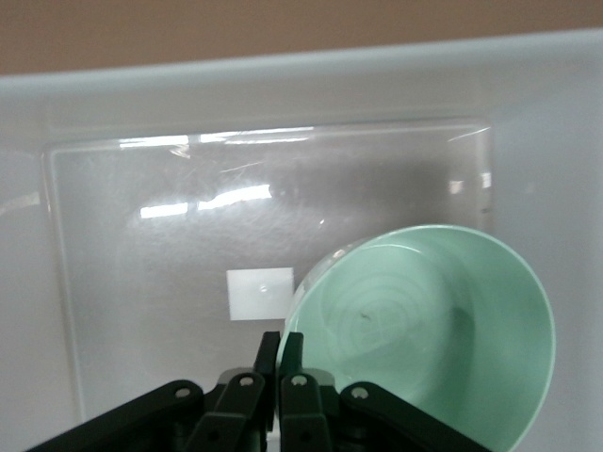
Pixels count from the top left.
Going straight from the pale mint-green bowl at pixel (433, 330) to the point at (234, 268) covers 13.3 centimetres.
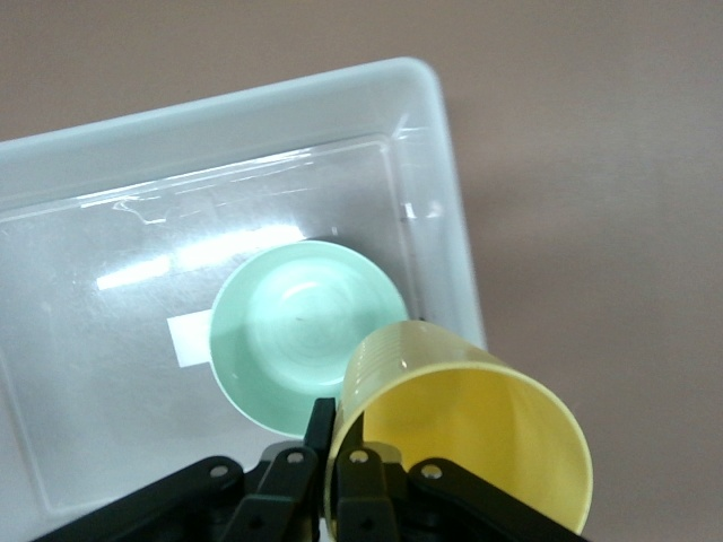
Going straight from the mint-green bowl at pixel (295, 328) to the yellow cup at pixel (475, 429) covers 15.5 centimetres.
